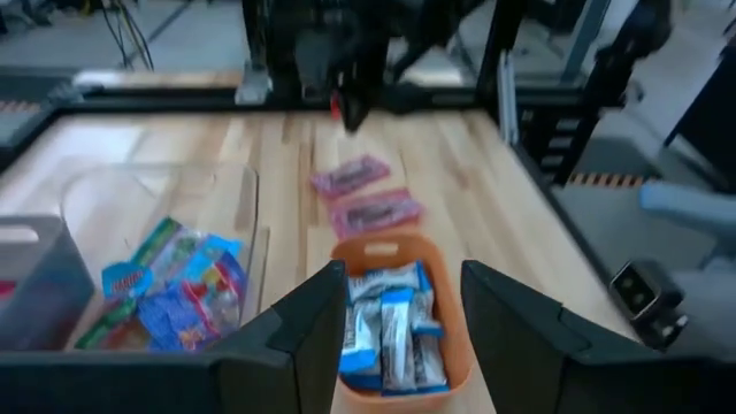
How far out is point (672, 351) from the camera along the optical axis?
342 millimetres

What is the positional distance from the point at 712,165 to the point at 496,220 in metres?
2.286

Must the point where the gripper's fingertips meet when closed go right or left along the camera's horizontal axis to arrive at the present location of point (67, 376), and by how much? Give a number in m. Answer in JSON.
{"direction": "left", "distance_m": 0.039}

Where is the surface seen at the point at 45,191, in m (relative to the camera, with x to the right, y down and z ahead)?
(-0.414, -0.024, 0.469)

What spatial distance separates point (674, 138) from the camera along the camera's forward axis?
2.241 meters

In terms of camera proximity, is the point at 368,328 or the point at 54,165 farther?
the point at 54,165

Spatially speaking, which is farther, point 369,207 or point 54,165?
point 54,165

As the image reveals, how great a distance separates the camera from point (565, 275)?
40.9cm

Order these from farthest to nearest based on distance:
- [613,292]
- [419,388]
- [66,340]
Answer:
[613,292], [66,340], [419,388]

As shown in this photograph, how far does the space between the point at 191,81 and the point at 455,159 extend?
0.508 metres

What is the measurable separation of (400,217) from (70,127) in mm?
542

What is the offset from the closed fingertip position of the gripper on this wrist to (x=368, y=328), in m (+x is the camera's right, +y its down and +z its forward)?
(-0.012, 0.077, 0.193)

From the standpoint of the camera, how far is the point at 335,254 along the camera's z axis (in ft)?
1.142

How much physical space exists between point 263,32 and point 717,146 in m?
2.446

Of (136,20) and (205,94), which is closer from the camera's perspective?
(205,94)

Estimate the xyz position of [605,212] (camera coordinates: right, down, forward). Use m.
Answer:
(1.114, 0.008, 1.759)

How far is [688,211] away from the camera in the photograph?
0.708m

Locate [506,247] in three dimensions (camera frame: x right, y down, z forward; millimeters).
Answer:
(159, 44, 436)

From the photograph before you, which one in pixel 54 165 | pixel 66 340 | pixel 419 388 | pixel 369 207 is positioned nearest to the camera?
pixel 419 388

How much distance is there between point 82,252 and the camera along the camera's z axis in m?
0.400

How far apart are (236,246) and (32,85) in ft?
10.322

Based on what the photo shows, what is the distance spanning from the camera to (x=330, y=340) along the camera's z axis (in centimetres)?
8.2

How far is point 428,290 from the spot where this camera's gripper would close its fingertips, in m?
0.243

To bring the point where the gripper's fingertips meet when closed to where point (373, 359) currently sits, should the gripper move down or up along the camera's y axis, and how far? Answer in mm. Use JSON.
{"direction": "down", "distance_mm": 94}

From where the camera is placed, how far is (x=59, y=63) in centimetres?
275.0

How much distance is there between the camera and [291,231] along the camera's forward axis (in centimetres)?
43.9

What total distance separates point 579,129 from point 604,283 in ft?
1.402
